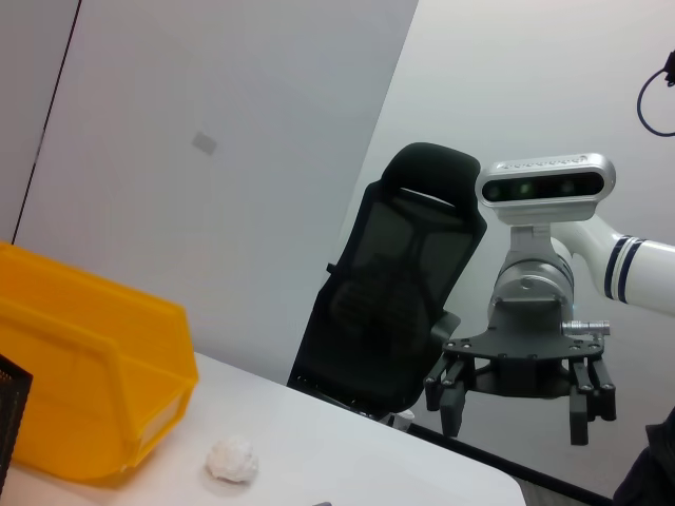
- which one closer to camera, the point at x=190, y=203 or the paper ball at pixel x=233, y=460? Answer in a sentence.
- Between the point at x=190, y=203 and the paper ball at pixel x=233, y=460, the lens is nearest to the paper ball at pixel x=233, y=460.
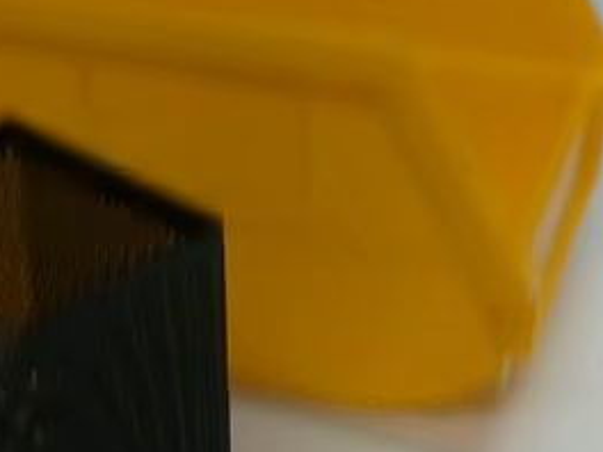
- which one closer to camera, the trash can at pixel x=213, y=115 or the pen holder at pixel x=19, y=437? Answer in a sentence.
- Between the trash can at pixel x=213, y=115 and the pen holder at pixel x=19, y=437, the lens is nearest to the pen holder.
